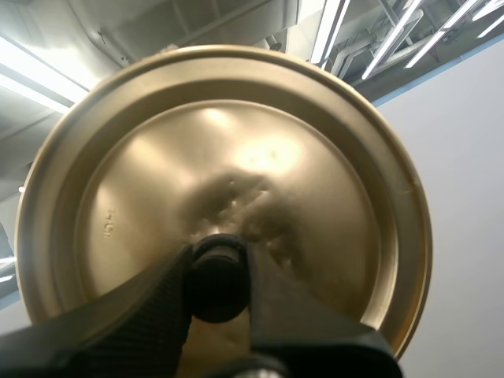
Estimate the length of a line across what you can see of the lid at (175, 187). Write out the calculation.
Real size ≈ 16.4 cm
Edge pixels: (30, 174), (427, 210)
Apparent size = √((427 − 30)² + (210 − 174)²) = 399 px
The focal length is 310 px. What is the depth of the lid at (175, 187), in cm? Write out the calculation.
Depth = focal length × real size ÷ apparent size = 310 × 16.4 ÷ 399 = 12.7 cm
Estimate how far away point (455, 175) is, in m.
0.48
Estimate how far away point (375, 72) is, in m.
3.80
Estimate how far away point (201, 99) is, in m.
0.13
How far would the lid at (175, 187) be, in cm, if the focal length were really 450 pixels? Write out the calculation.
Depth = focal length × real size ÷ apparent size = 450 × 16.4 ÷ 399 = 18.5 cm
